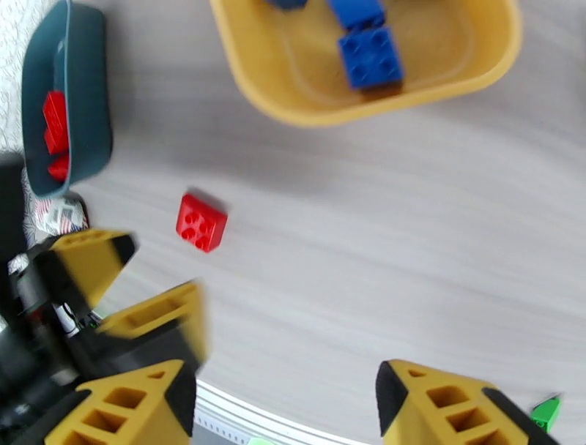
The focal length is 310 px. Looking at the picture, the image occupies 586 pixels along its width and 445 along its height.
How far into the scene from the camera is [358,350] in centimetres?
25.1

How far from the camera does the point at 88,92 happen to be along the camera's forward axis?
0.775 ft

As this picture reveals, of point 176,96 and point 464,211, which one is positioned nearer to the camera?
point 464,211

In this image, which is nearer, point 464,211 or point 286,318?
point 464,211

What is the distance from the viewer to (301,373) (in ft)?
0.93

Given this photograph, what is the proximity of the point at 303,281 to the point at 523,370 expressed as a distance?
23.5cm

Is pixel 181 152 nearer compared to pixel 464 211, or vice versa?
pixel 464 211

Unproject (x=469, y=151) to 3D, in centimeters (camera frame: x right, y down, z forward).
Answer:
(11.9, -5.0, 17.3)

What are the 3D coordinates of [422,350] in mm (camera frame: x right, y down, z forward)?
(113, 105, 229)

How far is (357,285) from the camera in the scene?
0.23 meters

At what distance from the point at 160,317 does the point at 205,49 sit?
212 millimetres

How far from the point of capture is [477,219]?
18.4 centimetres

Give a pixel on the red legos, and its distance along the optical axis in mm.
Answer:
(53, 124), 264 mm

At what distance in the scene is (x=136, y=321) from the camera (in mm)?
124

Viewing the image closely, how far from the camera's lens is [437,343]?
221 mm

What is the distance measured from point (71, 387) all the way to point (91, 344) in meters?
0.03

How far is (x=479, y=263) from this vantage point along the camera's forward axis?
7.55 inches

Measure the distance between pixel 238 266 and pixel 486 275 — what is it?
208mm

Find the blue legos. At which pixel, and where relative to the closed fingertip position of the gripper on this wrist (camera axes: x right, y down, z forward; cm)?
[370,54], offset (4.1, -14.2, 5.3)
